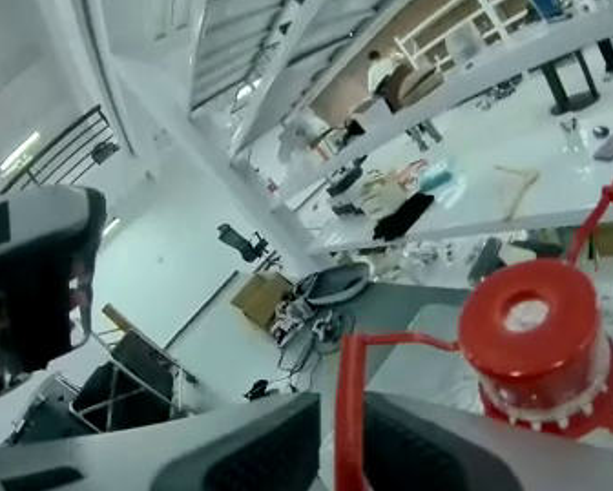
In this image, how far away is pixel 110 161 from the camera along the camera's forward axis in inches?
151.80

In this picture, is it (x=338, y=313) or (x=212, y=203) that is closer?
(x=338, y=313)

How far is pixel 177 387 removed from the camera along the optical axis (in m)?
2.157

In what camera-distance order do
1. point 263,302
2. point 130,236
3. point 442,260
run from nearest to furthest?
point 442,260 → point 263,302 → point 130,236

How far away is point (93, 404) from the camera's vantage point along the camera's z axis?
60.51 inches

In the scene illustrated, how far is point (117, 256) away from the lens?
494.7 cm

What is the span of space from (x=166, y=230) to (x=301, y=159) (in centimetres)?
483.1

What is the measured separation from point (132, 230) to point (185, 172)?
1584 millimetres

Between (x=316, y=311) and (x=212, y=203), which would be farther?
(x=212, y=203)

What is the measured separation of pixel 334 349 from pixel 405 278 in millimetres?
569

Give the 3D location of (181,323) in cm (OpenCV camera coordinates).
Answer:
(-256.3, 156.1, 531.1)

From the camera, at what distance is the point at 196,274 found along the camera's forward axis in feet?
18.093

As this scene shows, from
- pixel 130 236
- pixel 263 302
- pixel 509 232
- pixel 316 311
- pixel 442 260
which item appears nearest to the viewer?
pixel 509 232

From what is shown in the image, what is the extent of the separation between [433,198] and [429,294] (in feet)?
1.444

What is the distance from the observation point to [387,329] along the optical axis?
3.934ft

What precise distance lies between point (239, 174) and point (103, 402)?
6.135 ft

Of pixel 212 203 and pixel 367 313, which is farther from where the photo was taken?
pixel 212 203

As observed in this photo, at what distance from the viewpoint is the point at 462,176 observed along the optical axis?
1122 millimetres

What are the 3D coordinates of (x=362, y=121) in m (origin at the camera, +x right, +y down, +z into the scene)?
(0.190, -0.441, 0.924)

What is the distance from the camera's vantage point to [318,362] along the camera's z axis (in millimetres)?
1386

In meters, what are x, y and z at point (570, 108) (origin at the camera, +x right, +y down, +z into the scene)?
(2.523, -1.404, 1.865)

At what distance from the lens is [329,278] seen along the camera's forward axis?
5.977 ft

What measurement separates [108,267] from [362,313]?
5.382 metres
